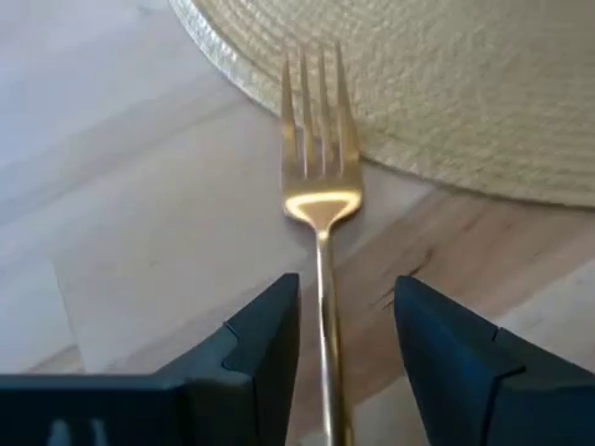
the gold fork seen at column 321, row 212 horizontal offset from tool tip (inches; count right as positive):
-0.4
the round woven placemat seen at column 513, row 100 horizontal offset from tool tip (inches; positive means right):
2.5
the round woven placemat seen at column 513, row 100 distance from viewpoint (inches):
5.9
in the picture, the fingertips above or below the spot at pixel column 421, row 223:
below
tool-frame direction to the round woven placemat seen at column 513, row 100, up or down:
up
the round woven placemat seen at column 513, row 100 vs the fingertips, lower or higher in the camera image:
higher
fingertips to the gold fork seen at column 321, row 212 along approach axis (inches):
1.3
